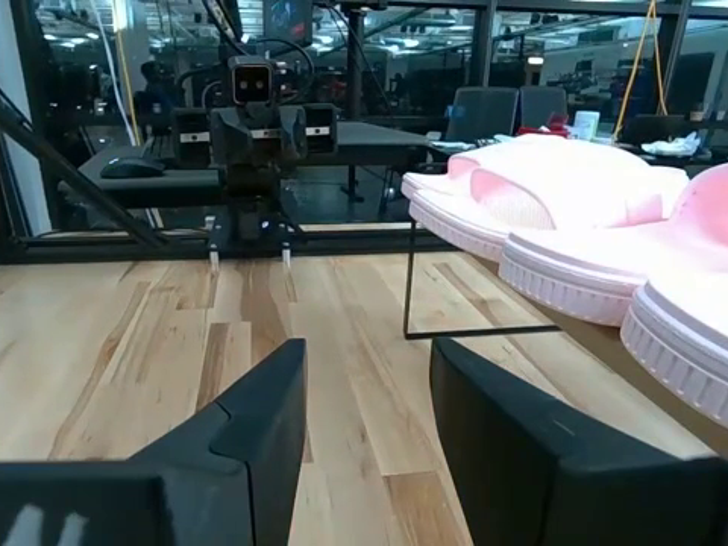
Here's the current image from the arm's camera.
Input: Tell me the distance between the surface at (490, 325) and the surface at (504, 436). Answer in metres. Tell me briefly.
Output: approx 0.505 m
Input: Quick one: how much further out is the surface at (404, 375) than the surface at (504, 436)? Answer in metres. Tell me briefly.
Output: Around 0.380 m, I think.
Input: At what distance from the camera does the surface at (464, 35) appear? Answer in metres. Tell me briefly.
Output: The depth is 3.847 m.
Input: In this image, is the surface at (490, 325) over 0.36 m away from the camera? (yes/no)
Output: Yes.
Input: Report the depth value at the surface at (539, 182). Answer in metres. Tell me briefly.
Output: About 0.300 m from the camera.
